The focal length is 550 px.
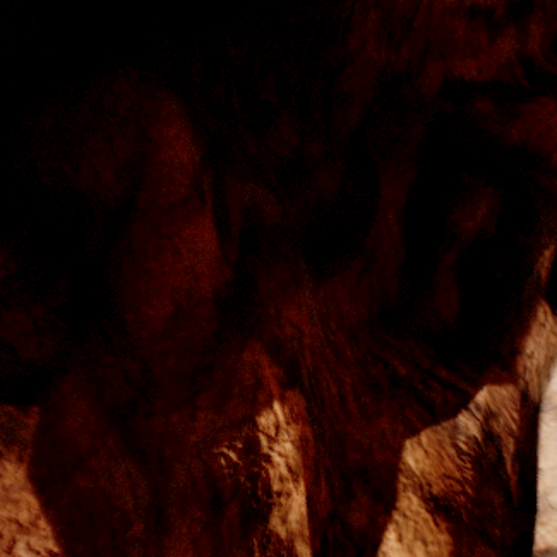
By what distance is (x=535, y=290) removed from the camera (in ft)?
15.3

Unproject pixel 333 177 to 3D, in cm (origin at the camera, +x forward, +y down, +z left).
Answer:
(488, -85, -48)

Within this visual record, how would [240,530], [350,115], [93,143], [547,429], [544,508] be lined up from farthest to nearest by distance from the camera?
[350,115], [547,429], [544,508], [93,143], [240,530]

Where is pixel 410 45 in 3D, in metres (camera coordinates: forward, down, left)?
(5.81, -2.31, -1.34)

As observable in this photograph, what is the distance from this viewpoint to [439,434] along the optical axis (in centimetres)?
386

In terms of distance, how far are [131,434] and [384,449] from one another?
1.77 m

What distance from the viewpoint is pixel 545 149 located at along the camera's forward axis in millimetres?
5491

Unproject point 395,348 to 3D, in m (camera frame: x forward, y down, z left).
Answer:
(4.38, 0.59, -0.94)

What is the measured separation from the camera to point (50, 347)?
104 inches

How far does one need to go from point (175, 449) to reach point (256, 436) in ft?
1.46

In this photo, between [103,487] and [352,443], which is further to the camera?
[352,443]

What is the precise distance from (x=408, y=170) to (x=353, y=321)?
4.83 ft

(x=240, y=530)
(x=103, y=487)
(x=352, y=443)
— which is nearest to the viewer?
(x=103, y=487)

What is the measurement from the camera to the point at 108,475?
8.24ft

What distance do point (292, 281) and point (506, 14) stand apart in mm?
4864

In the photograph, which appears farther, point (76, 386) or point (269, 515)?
point (269, 515)

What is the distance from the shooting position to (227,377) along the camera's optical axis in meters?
3.10

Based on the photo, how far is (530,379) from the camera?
15.2ft

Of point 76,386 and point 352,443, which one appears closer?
point 76,386

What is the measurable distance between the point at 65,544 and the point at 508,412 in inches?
136

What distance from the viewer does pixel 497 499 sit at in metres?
3.77

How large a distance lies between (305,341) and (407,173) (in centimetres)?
207

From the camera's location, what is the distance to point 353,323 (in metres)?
4.31
